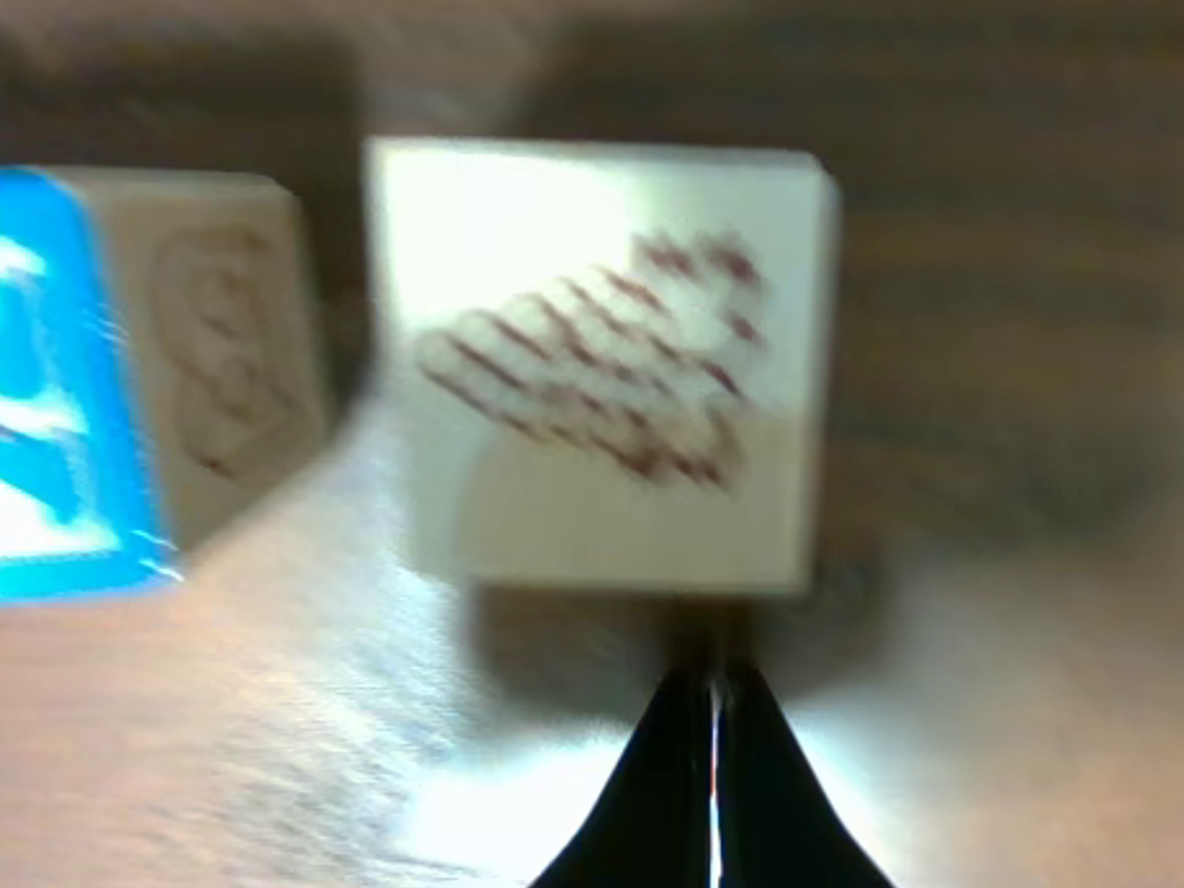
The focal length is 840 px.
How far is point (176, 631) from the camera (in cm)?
9.5
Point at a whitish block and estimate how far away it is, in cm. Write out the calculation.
Position in the image: (106, 405)
Opposite edges: (104, 171), (104, 588)
Size in pixels = 588 - 171 = 417 px
True size ≈ 3.0 cm
Depth = focal length × true size / size in pixels = 840 × 3.0 / 417 = 6.0 cm
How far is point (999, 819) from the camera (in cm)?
10.2
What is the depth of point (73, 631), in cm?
9.6
